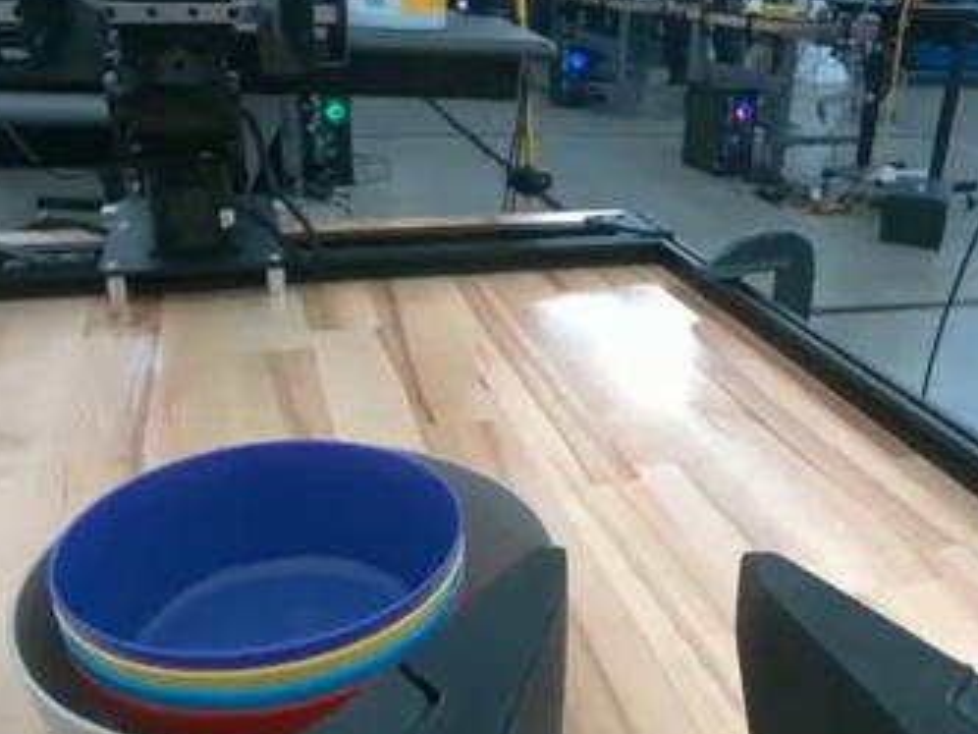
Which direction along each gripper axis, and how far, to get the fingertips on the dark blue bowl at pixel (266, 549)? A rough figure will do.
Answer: Left: 12 centimetres / down: 11 centimetres / forward: 20 centimetres.
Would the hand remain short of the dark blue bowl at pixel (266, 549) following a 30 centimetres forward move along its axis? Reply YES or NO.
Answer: NO.
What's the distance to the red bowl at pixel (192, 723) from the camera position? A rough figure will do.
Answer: About 24 centimetres.
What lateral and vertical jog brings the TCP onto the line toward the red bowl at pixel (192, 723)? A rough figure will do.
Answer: Left: 11 centimetres / down: 10 centimetres.
